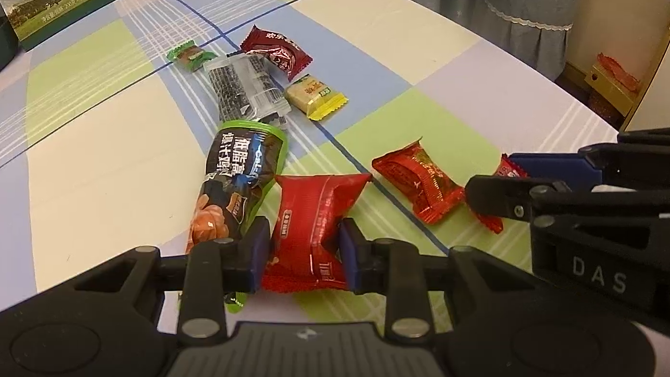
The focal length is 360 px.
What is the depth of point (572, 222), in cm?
8.3
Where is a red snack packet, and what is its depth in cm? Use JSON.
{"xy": [311, 223], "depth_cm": 14.3}
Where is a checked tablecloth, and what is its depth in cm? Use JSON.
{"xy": [90, 132], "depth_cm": 25.7}
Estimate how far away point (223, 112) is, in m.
0.223
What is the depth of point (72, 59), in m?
0.350
